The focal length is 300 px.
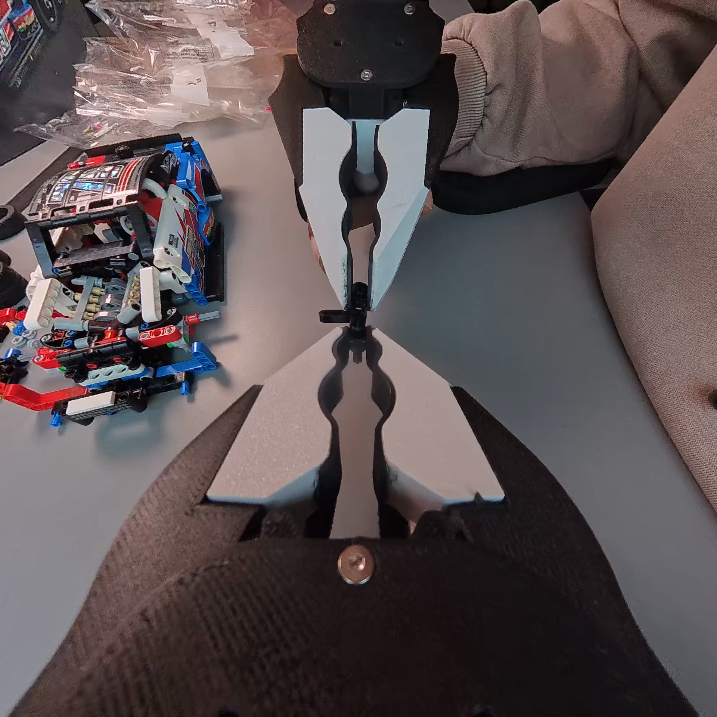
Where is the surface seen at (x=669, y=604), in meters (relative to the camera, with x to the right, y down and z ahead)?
(0.133, 0.105, 0.128)

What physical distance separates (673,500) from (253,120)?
1.788ft

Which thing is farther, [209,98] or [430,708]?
[209,98]

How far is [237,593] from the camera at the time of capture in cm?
4.7

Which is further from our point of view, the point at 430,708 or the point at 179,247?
the point at 179,247

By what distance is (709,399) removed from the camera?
0.148m

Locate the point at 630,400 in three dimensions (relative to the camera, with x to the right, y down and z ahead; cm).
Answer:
(16.0, 2.4, 17.6)

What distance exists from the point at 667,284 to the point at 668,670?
18.5 centimetres

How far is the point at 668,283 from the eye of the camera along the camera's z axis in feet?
0.573

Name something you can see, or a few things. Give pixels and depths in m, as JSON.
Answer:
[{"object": "half-built lego car", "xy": [116, 252], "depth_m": 0.199}, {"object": "small black lego piece assembly", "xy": [357, 310], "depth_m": 0.150}, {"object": "grey table", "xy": [504, 310], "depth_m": 0.217}]

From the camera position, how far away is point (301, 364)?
10.6 centimetres

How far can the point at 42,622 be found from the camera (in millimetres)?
140

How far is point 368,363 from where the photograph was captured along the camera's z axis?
12.8 centimetres

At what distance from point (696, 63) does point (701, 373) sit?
23.8 cm

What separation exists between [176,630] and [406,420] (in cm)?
6.0

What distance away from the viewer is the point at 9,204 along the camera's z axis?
34.2cm

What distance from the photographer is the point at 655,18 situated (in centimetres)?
21.3

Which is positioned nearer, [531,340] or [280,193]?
[531,340]
